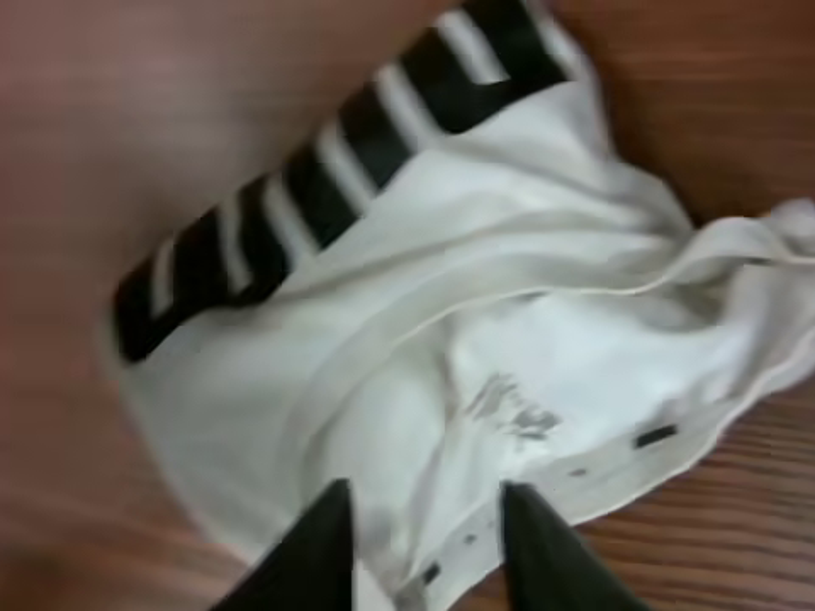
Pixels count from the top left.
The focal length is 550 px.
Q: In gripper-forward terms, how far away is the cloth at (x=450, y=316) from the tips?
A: 94 mm along the approach axis.
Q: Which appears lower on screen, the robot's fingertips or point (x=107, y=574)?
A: Point (x=107, y=574) is lower in the 2D image.
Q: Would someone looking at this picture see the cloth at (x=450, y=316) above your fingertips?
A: Yes.
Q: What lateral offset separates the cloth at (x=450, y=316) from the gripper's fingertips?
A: Around 3 mm right.
